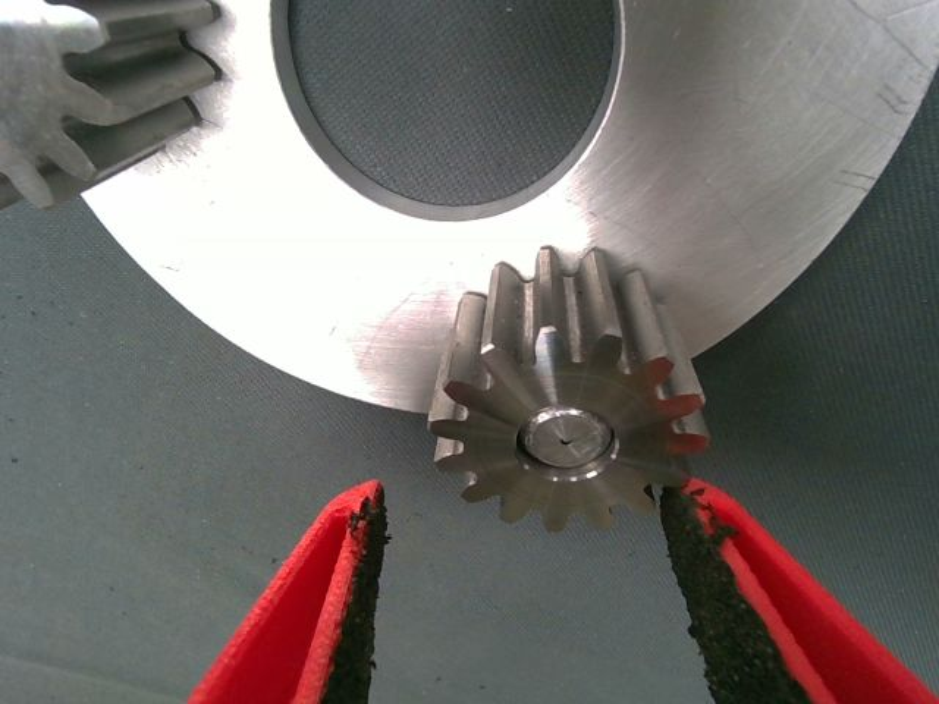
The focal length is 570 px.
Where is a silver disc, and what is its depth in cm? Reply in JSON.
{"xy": [751, 118], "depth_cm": 8.1}
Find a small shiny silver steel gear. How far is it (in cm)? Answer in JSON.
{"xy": [568, 399], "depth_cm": 8.0}
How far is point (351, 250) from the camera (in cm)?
9.6
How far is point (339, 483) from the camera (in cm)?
14.2
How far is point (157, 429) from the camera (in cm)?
13.6
